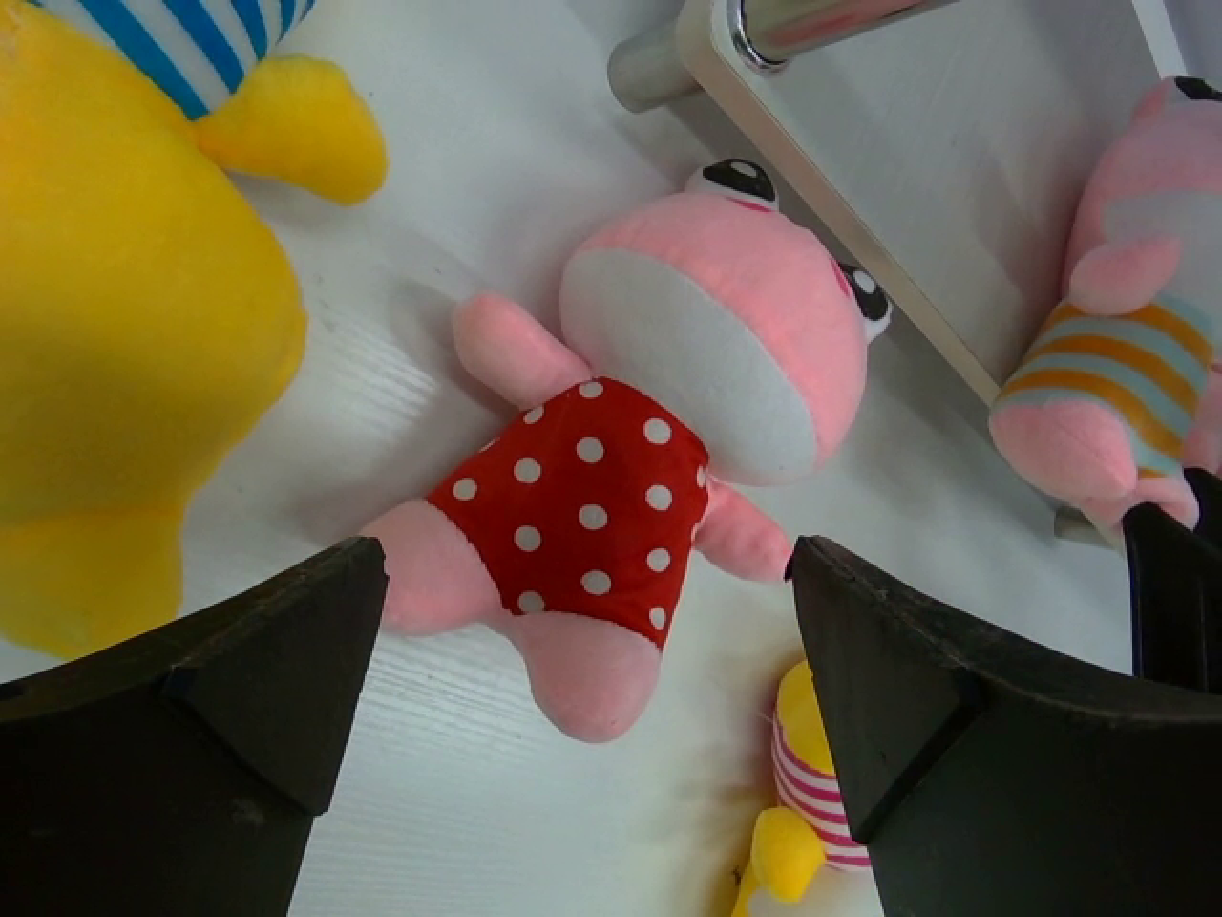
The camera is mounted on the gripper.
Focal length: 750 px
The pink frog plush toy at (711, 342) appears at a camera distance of 208 mm.
